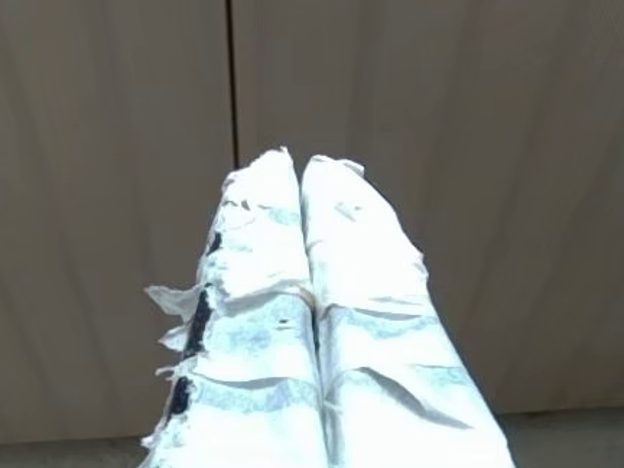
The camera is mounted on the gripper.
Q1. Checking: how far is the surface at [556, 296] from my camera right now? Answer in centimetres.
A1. 63.6

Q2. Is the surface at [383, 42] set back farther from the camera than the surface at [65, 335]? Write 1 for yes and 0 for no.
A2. 0

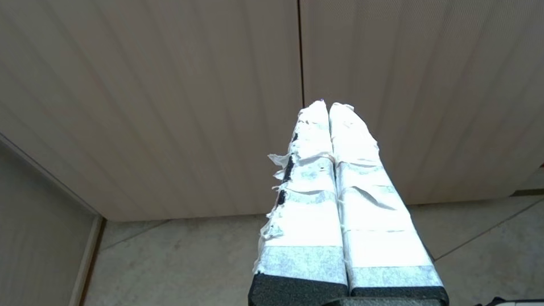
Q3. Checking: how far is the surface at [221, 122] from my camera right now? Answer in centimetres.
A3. 51.7

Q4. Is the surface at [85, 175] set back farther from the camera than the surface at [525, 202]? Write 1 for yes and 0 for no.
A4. 0

